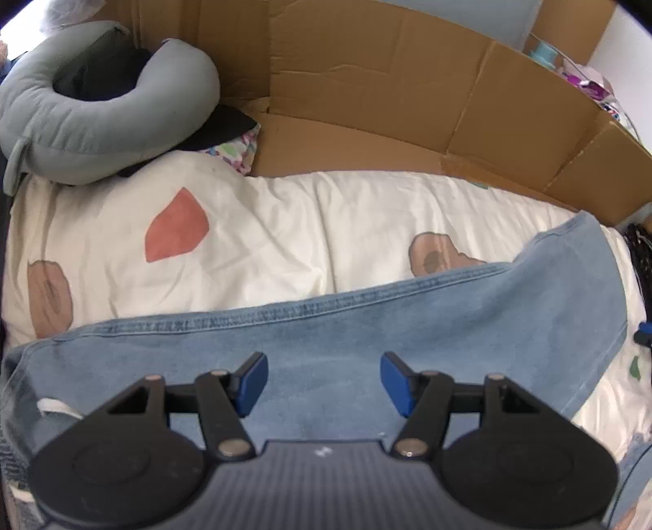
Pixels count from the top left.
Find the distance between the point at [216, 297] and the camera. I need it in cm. 24.9 cm
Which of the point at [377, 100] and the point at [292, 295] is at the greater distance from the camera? the point at [377, 100]
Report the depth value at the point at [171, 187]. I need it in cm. 25.2 cm
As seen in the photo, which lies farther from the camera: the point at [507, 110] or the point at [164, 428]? the point at [507, 110]
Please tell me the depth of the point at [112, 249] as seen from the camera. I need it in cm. 22.7 cm
